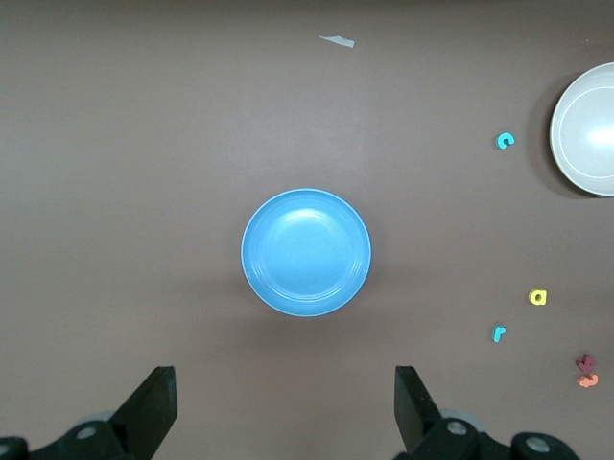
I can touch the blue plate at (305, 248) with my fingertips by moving 0 centimetres right, 0 centimetres up and 42 centimetres forward.
